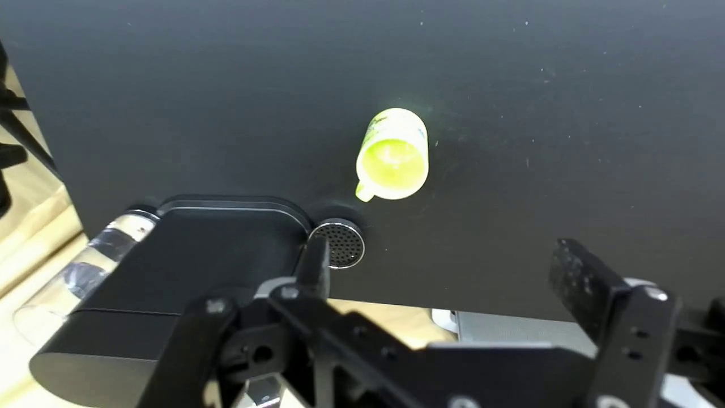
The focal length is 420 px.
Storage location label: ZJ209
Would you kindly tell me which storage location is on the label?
The storage location on the label is ZJ209.
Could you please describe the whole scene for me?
A yellow-green and white cup lies on its side on a dark tabletop, near a black appliance with a round, perforated metal piece. Black gripper parts fill the lower edge of the view, and a light wood-toned surface shows beyond the table.
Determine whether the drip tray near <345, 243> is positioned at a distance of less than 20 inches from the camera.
no
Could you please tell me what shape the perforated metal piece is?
Round, like a disc.
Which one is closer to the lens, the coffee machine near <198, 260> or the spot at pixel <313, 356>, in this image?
spot at pixel <313, 356>
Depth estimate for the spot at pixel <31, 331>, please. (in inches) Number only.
21.7
